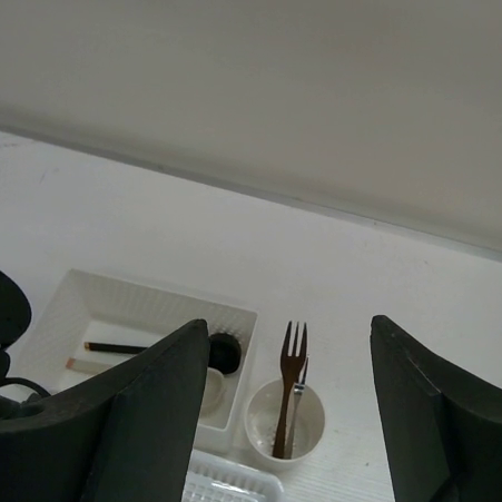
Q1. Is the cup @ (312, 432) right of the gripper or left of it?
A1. right

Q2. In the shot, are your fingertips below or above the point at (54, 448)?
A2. above

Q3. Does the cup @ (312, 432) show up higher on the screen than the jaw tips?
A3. no

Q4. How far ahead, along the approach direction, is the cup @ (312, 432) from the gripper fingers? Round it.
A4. 0.07 m

